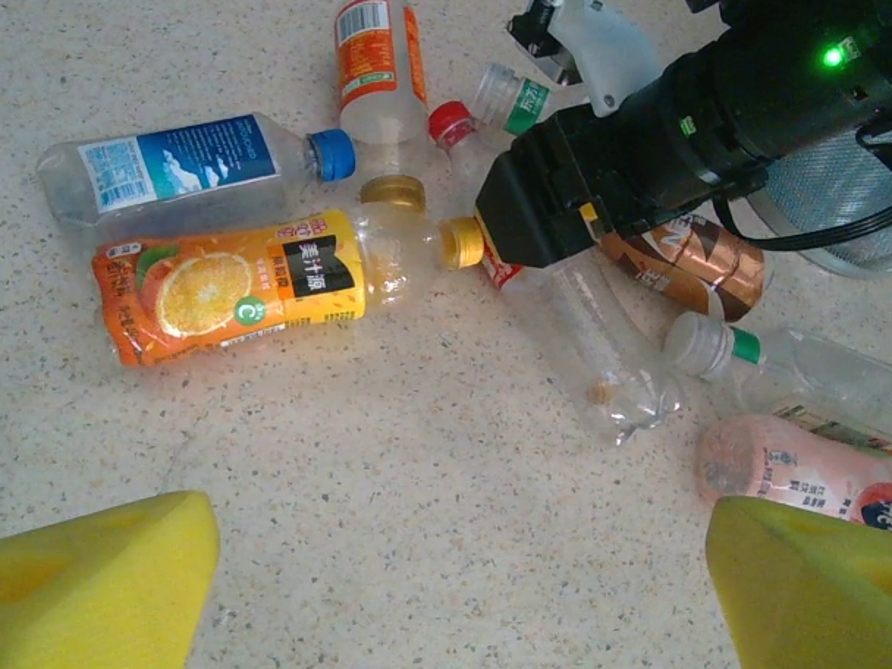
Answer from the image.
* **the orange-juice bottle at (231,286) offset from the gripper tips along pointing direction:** 0.18 metres
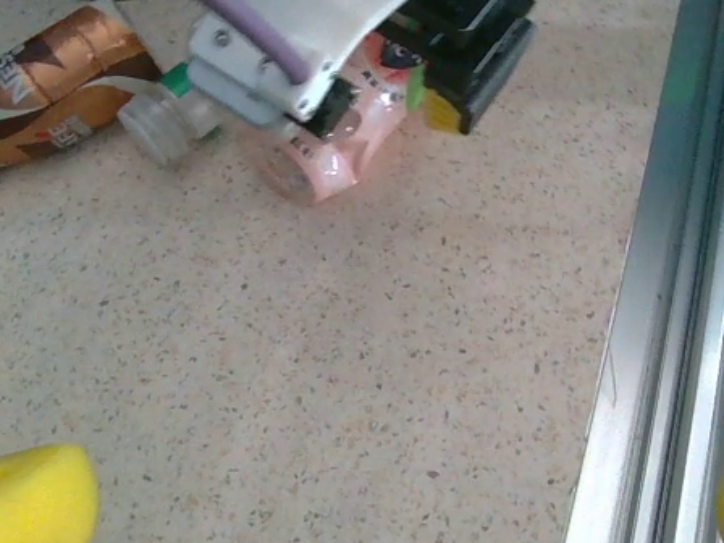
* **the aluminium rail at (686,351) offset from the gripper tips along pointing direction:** 0.20 metres
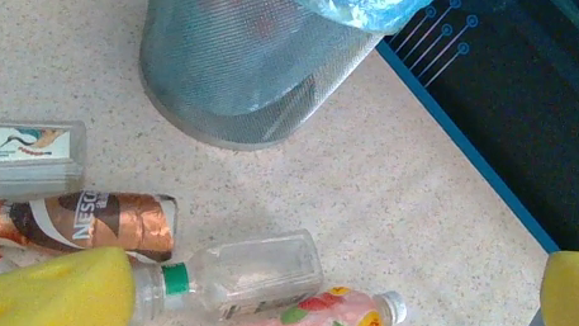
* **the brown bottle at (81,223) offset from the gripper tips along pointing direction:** 0.22 metres
